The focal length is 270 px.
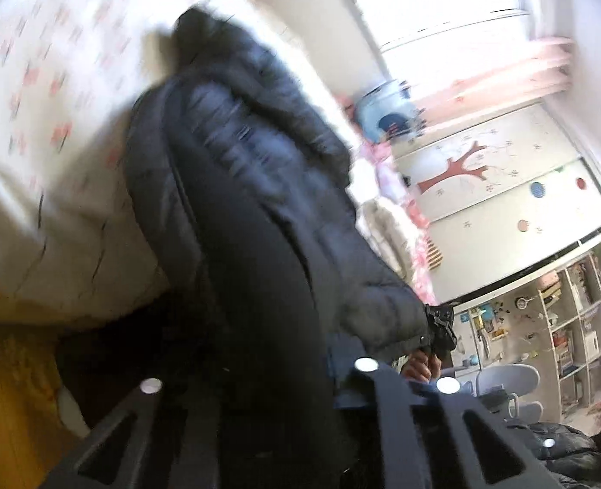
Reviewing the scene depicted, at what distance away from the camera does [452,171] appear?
168.8 centimetres

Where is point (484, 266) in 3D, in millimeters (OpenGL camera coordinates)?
(1229, -145, -1445)

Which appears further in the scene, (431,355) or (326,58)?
(326,58)

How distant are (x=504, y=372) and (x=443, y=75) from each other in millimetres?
1593

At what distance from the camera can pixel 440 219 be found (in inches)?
66.12

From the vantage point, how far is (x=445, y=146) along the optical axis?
68.24 inches

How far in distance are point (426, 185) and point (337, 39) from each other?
1.210 metres

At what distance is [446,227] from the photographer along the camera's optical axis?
1.648m

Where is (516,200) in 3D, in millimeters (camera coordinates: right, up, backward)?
(1529, 315, -1390)

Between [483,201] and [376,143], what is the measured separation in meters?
0.900

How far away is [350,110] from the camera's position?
142.2 cm

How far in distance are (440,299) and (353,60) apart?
1.556 meters

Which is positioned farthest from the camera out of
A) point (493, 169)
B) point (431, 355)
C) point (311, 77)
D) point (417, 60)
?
point (493, 169)

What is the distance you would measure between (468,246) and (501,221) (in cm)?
32.1

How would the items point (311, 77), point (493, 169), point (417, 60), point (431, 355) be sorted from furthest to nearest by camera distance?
point (493, 169)
point (417, 60)
point (311, 77)
point (431, 355)

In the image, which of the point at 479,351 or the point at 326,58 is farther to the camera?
the point at 479,351

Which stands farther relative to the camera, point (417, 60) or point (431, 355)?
point (417, 60)

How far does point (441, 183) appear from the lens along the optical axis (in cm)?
171.6

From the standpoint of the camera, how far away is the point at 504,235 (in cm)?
141.0

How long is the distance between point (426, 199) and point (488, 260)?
0.636 meters

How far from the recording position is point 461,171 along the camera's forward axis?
1648 mm

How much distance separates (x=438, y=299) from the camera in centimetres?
156.5

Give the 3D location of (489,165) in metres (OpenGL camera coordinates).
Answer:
(1.415, 0.595, -1.536)
